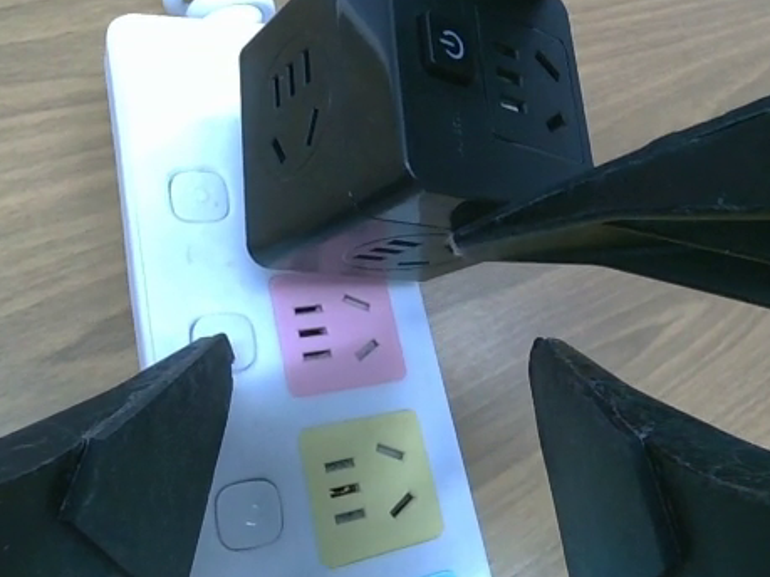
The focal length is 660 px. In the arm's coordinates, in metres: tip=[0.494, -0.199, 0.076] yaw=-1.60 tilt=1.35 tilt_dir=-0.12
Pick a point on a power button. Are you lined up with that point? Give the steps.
Power button: pixel (445, 39)
Spot straight below the gripper: (351, 378)
Error right in the picture ~ -0.007 m (as if seen from straight overhead; perspective puts the point's pixel right of the landing spot)
Error up in the picture ~ 0.041 m
Picture right, in the arm's axes = (cos(yaw), sin(yaw)) = (cos(-1.60), sin(-1.60)) = (-0.029, -1.000)
Picture up, in the arm's axes = (-sin(yaw), cos(yaw)) = (1.000, -0.029)
Move = error right * picture right + error up * picture up = -0.007 * (-0.029, -1.000) + 0.041 * (1.000, -0.029) = (0.041, 0.006) m
New position = tip + move = (0.494, -0.199) + (0.041, 0.006) = (0.535, -0.193) m
Length of the move = sqrt(0.041**2 + 0.006**2) = 0.041 m
Lined up (within 0.02 m)? 0.041 >= 0.02, so no
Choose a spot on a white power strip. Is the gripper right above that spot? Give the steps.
White power strip: pixel (341, 559)
Spot straight below the gripper: (351, 378)
Error right in the picture ~ 0.000 m
Error up in the picture ~ -0.043 m
Picture right, in the arm's axes = (cos(yaw), sin(yaw)) = (cos(-1.60), sin(-1.60)) = (-0.029, -1.000)
Picture up, in the arm's axes = (-sin(yaw), cos(yaw)) = (1.000, -0.029)
Move = error right * picture right + error up * picture up = 0.000 * (-0.029, -1.000) + (-0.043) * (1.000, -0.029) = (-0.043, 0.001) m
New position = tip + move = (0.494, -0.199) + (-0.043, 0.001) = (0.451, -0.198) m
Length of the move = sqrt((-0.043)**2 + 0.001**2) = 0.043 m
Lined up (within 0.02 m)? 0.043 >= 0.02, so no
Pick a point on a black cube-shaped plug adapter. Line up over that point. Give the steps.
Black cube-shaped plug adapter: pixel (411, 93)
Spot straight below the gripper: (351, 378)
Error right in the picture ~ -0.014 m (as if seen from straight overhead; perspective puts the point's pixel right of the landing spot)
Error up in the picture ~ 0.027 m
Picture right, in the arm's axes = (cos(yaw), sin(yaw)) = (cos(-1.60), sin(-1.60)) = (-0.029, -1.000)
Picture up, in the arm's axes = (-sin(yaw), cos(yaw)) = (1.000, -0.029)
Move = error right * picture right + error up * picture up = -0.014 * (-0.029, -1.000) + 0.027 * (1.000, -0.029) = (0.027, 0.013) m
New position = tip + move = (0.494, -0.199) + (0.027, 0.013) = (0.521, -0.186) m
Length of the move = sqrt(0.027**2 + 0.013**2) = 0.030 m
Lined up to begin with (within 0.02 m)? 0.030 >= 0.02, so no
